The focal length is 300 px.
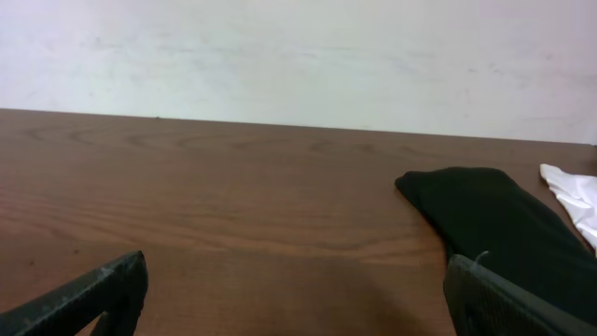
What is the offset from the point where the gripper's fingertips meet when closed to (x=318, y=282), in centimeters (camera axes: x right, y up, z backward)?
(2.2, -7.7, -19.7)

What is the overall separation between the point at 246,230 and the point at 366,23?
399mm

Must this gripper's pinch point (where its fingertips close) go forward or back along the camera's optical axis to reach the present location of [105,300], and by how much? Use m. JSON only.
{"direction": "back", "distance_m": 0.019}

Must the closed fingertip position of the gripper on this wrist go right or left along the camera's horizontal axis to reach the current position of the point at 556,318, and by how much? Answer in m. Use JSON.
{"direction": "right", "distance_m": 0.053}

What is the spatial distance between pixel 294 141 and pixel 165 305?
0.356 m

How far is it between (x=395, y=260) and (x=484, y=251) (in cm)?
9.0

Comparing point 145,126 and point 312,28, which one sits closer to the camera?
point 312,28

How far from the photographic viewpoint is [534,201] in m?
0.384

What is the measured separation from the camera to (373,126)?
1.986 ft

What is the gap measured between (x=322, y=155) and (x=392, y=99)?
7.37 inches

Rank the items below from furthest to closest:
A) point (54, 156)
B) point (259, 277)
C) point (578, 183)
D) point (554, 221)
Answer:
1. point (54, 156)
2. point (578, 183)
3. point (554, 221)
4. point (259, 277)

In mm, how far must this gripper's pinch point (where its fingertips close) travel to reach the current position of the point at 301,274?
217

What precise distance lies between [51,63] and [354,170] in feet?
2.030

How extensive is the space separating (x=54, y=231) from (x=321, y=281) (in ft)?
0.989

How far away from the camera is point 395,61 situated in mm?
542

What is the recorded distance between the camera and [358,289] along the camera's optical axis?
0.936ft

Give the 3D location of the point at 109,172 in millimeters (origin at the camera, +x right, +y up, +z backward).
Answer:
(-275, -8, -445)

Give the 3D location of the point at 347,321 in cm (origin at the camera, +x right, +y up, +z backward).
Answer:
(4.4, -13.3, -25.8)

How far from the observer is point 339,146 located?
544mm

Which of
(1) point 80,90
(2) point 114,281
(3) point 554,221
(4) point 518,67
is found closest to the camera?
(2) point 114,281

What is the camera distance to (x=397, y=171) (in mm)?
476

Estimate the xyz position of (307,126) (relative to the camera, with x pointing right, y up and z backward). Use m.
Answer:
(0.024, 0.081, -0.614)

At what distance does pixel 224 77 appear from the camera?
1.895ft

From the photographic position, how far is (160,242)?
0.328 metres

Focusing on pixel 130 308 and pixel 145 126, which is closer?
pixel 130 308

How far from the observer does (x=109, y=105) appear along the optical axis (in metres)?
0.622
